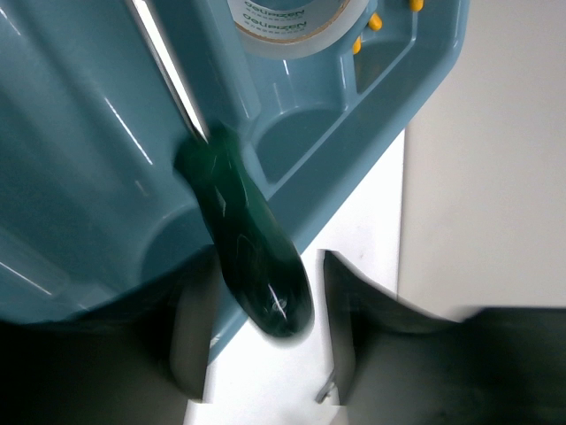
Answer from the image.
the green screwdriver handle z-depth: 12.8 centimetres.
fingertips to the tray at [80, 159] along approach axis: 6.1 centimetres.
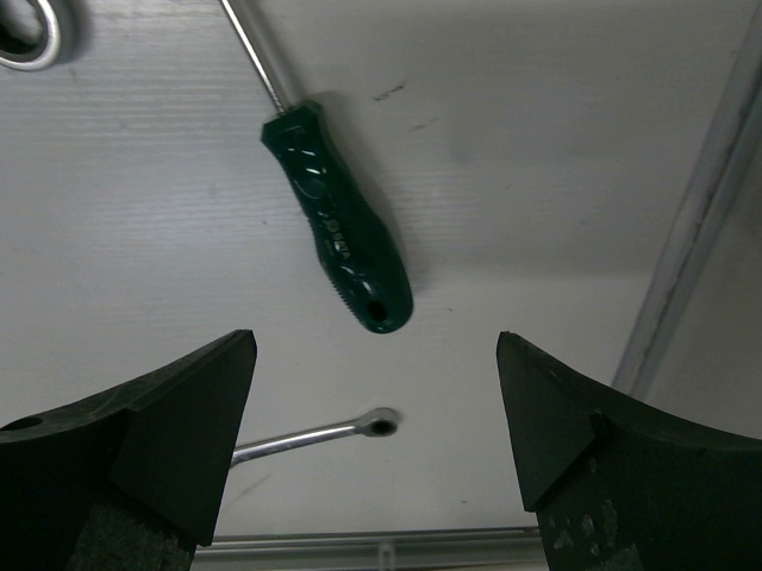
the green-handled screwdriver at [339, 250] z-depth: 17.5 centimetres.
